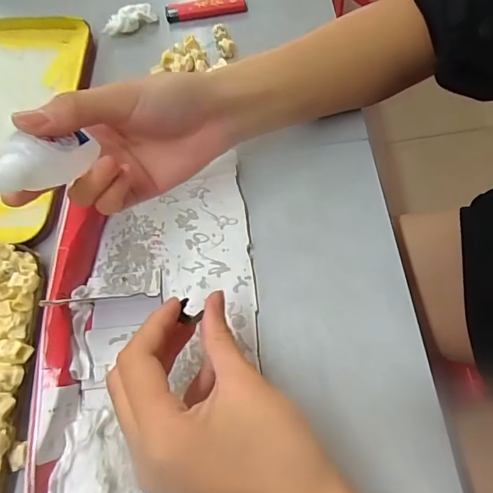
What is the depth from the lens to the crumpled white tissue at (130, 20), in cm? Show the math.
Edges: (103, 32), (154, 10)
Actual size across the view: about 5.6 cm
Size in the image = sqrt((154 - 103)^2 + (32 - 10)^2) = 56 px
Focal length: about 410 px
Depth = focal length * actual size / size in the image = 410 * 5.6 / 56 = 41.0 cm
